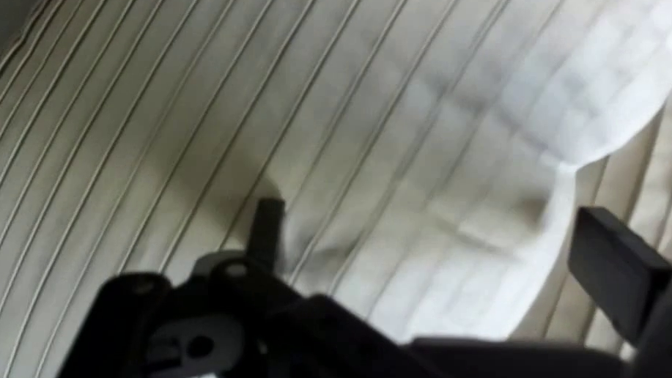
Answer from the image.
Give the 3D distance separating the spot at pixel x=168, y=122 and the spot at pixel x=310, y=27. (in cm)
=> 6.0
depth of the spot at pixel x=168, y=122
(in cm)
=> 18.8
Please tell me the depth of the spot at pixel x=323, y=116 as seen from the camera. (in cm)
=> 17.7
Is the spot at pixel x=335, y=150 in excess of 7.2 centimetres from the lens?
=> yes
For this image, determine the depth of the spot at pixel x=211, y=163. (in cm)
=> 18.3
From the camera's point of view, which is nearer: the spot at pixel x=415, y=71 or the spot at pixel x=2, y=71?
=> spot at pixel x=415, y=71
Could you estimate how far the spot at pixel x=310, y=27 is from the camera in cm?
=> 18.0
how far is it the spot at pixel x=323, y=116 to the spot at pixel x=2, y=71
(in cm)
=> 14.3
